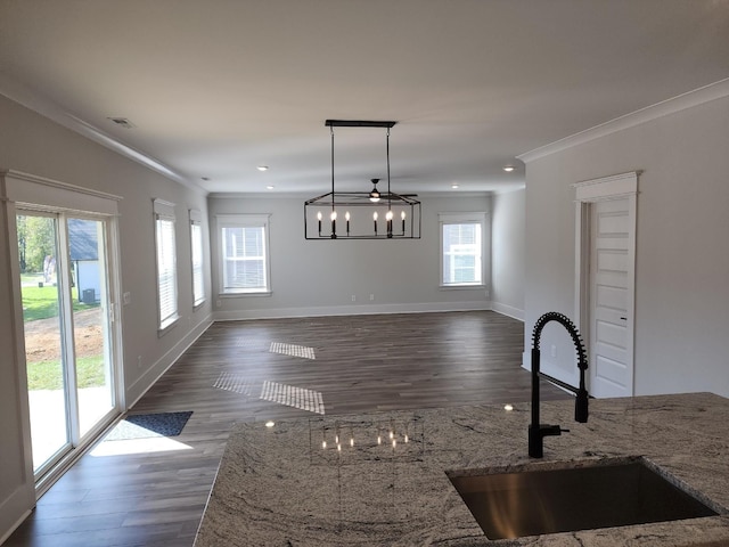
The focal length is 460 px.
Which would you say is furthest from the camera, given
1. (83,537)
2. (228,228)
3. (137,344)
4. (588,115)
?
(228,228)

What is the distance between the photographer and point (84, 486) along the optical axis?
3.11 m

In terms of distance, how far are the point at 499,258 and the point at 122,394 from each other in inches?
303

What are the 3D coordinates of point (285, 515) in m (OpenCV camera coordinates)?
(-0.20, 0.61, 1.16)

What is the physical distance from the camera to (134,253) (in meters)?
4.93

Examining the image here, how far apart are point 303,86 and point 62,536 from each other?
2.95 meters

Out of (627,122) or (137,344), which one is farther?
(137,344)

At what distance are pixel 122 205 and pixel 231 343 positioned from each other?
3.35 m

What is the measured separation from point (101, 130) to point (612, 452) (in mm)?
4236

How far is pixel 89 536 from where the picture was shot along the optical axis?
8.46ft

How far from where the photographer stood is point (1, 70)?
2.51 m

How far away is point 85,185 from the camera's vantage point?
3.79 m

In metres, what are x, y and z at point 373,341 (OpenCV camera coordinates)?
(0.14, 1.08, 7.43)

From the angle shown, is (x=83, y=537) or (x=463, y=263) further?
(x=463, y=263)

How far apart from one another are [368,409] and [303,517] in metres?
3.41

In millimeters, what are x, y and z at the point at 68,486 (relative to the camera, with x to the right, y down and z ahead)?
(-1982, 1424, 3115)

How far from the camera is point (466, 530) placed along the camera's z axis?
1075 mm

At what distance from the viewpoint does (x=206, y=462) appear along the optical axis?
3.43 metres

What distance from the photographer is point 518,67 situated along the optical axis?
8.66 feet

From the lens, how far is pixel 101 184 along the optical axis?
4129mm

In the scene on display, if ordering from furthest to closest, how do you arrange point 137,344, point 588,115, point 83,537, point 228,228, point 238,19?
point 228,228 > point 137,344 > point 588,115 > point 83,537 > point 238,19

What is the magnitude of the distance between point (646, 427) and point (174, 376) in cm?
526

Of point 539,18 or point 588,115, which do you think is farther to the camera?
point 588,115
